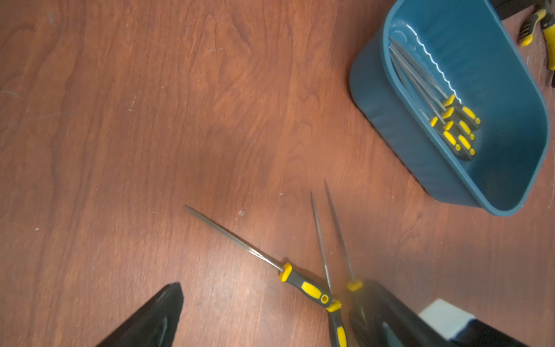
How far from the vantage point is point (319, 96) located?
222mm

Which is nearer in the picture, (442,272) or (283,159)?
(283,159)

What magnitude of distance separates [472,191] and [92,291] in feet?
1.168

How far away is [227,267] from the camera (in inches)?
7.39

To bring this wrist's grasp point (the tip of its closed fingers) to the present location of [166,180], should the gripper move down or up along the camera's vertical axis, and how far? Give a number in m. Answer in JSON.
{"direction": "up", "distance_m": 0.047}

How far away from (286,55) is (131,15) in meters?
0.146

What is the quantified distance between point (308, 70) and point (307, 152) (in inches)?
3.43

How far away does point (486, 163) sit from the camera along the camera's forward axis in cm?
27.0

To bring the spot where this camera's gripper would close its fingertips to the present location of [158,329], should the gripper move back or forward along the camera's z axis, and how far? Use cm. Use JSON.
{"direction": "back", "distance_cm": 2.6}

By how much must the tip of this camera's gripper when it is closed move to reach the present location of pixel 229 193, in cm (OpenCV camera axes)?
(-4.4, -3.5, 9.5)

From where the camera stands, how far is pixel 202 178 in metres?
0.184

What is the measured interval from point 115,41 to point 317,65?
19.6 centimetres

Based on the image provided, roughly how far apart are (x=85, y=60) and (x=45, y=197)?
0.355ft

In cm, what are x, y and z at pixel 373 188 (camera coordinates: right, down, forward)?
(12.3, 1.4, 24.0)

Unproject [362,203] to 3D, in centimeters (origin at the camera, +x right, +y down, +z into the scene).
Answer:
(10.6, 3.1, 23.4)

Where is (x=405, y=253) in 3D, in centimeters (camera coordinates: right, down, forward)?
(16.9, 9.3, 25.0)

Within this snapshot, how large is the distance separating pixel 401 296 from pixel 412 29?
0.326 metres

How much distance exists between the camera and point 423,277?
0.258 m

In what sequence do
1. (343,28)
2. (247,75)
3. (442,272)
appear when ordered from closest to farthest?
(247,75)
(343,28)
(442,272)

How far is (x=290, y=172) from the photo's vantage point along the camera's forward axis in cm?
20.9

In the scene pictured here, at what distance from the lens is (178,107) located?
18.0cm

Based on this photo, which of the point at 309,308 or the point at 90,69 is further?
the point at 309,308

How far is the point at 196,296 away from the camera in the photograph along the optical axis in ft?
0.588

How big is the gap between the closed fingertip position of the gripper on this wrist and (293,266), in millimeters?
120

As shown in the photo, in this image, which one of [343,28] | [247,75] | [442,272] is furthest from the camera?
[442,272]

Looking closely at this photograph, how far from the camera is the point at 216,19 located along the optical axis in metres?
0.193

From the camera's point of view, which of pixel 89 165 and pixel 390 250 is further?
pixel 390 250
